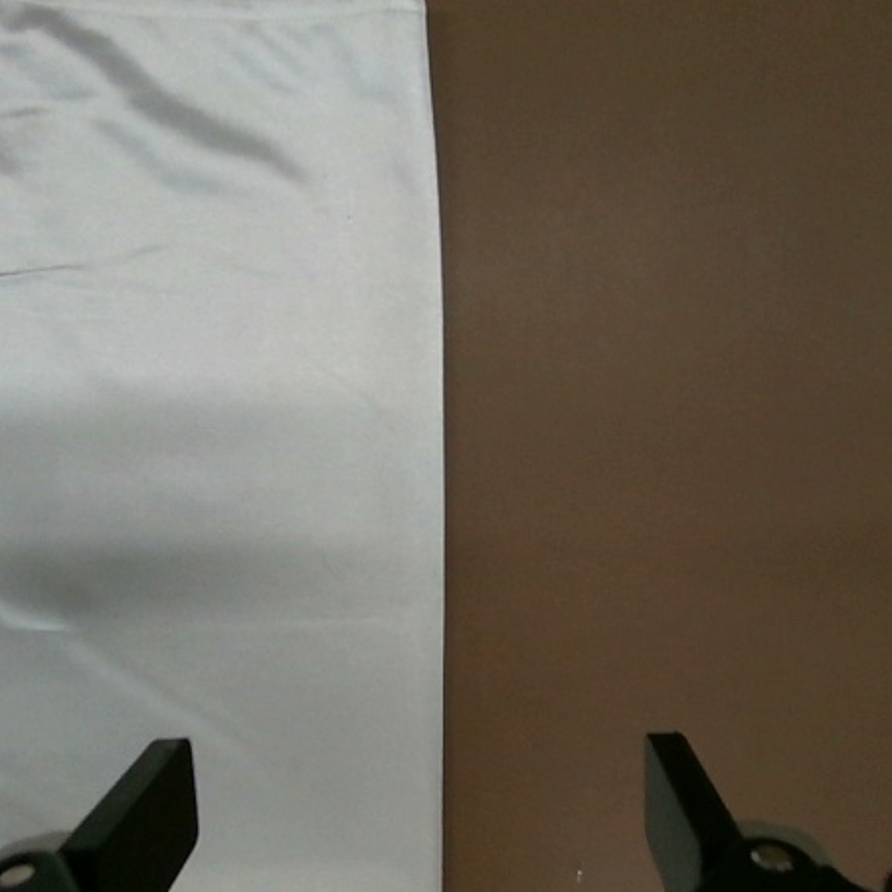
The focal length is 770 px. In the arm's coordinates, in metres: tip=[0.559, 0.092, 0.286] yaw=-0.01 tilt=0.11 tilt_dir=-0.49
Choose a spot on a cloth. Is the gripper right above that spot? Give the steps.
Cloth: pixel (141, 311)
Where the gripper would land: (401, 490)
Error right in the picture ≈ -0.136 m
Error up in the picture ≈ 0.104 m
Picture right, in the arm's axes = (cos(yaw), sin(yaw)) = (cos(-0.01), sin(-0.01)) = (1.000, -0.010)
Picture up, in the arm's axes = (-sin(yaw), cos(yaw)) = (0.010, 1.000)
Move = error right × picture right + error up × picture up = -0.136 × (1.000, -0.010) + 0.104 × (0.010, 1.000) = (-0.135, 0.105) m
New position = tip + move = (0.559, 0.092) + (-0.135, 0.105) = (0.424, 0.197) m
Length of the move = √((-0.135)² + 0.105²) = 0.171 m
Lined up (within 0.02 m)? 0.171 ≥ 0.02, so no
